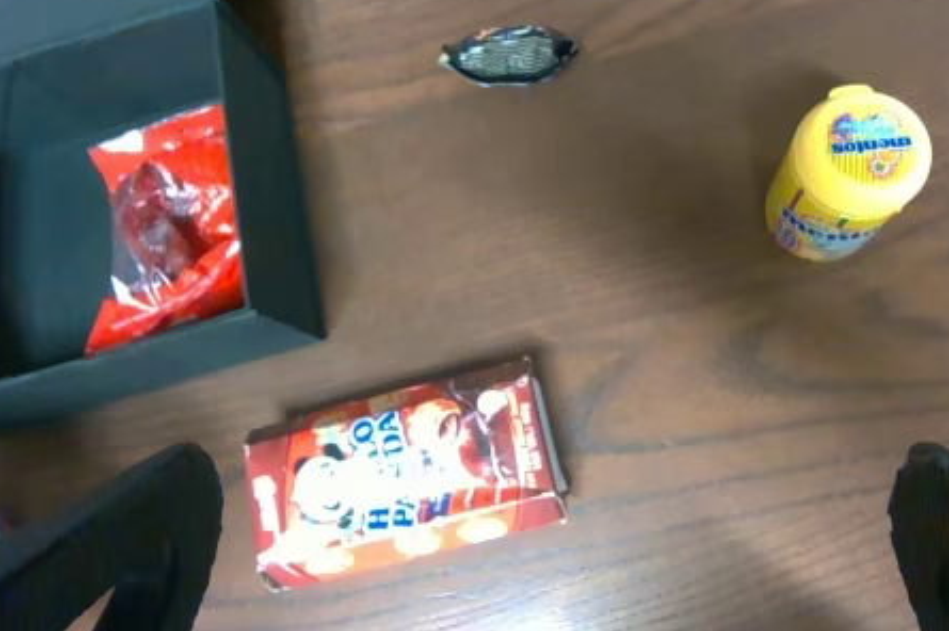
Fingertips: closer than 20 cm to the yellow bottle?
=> Nope
